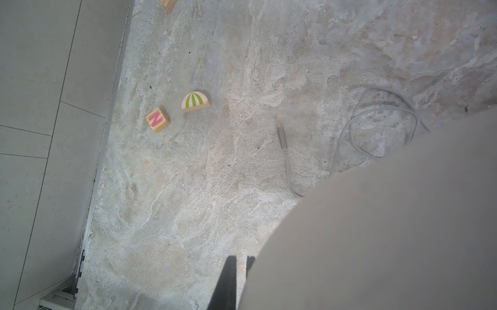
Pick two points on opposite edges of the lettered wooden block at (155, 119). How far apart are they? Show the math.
Real span ≈ 3.4 cm
Opposite edges: (151, 112), (162, 128)
Span in pixels = √((162 - 151)² + (128 - 112)²) = 19 px
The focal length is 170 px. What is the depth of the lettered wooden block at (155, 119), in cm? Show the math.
Depth = focal length × real span / span in pixels = 170 × 3.4 / 19 = 30.4 cm
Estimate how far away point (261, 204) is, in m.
0.291
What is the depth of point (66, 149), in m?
0.328
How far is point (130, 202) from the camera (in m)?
0.322
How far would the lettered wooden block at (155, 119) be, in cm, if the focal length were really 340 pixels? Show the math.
Depth = focal length × real span / span in pixels = 340 × 3.4 / 19 = 60.8 cm
